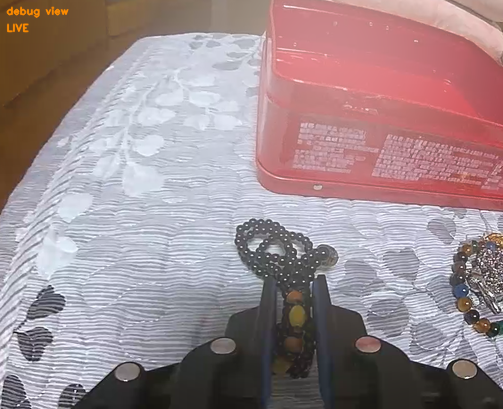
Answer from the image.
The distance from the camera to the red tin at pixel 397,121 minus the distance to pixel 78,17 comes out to -1.057 metres.
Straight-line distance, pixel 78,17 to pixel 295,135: 1.650 metres.
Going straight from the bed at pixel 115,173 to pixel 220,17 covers 2.150 metres.
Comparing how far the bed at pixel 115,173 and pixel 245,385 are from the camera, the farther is the bed at pixel 115,173.
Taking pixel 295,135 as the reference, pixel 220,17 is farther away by 1.760 metres.
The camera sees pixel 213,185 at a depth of 0.176 metres.
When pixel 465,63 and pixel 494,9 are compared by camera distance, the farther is pixel 494,9.
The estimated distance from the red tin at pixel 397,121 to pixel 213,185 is 0.103 metres.
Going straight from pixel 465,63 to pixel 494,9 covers 0.654 metres.
